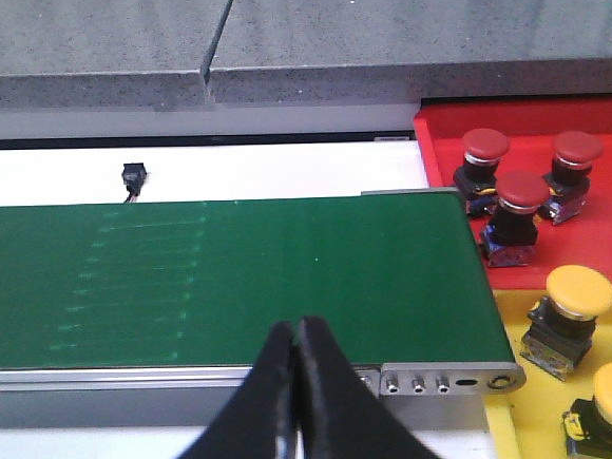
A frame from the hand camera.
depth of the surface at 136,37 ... 22.6 inches
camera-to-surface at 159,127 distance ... 22.8 inches
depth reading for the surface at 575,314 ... 12.6 inches
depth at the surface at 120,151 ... 23.0 inches
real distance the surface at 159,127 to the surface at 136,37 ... 4.0 inches
